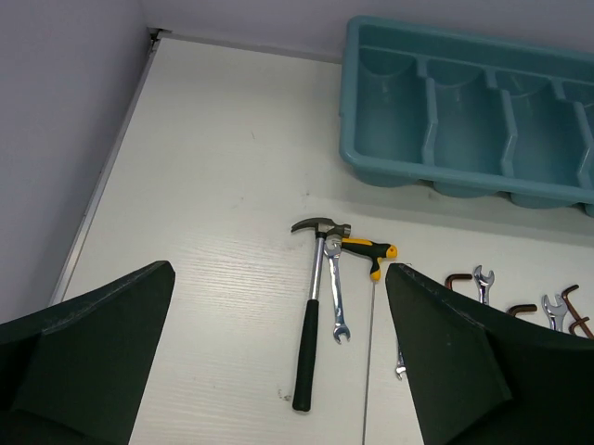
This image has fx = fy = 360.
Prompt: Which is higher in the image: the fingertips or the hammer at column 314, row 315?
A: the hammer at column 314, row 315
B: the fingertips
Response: B: the fingertips

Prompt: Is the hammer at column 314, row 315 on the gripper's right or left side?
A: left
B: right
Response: B: right

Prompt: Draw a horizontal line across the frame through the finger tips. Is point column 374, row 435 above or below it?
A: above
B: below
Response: B: below

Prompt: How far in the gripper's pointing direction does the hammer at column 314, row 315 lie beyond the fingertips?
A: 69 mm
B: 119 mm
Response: B: 119 mm

